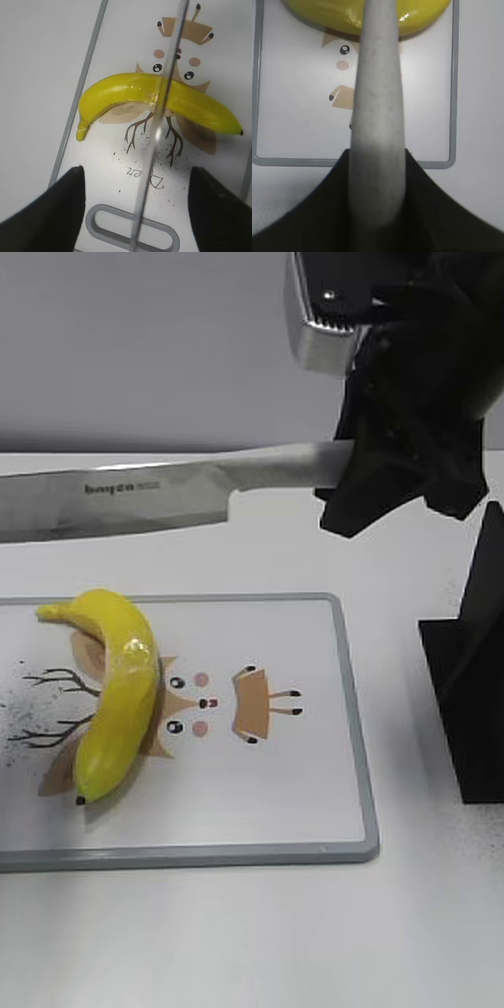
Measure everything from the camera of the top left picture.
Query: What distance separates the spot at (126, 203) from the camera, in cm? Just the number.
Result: 30.8
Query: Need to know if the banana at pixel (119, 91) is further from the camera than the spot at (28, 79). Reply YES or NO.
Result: NO.
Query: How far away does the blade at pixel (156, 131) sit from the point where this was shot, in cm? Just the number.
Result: 30.2
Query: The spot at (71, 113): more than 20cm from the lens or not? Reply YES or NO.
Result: YES.
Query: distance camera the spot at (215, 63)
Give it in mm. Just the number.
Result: 294
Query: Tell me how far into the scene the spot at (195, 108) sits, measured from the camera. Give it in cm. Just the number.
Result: 26.8
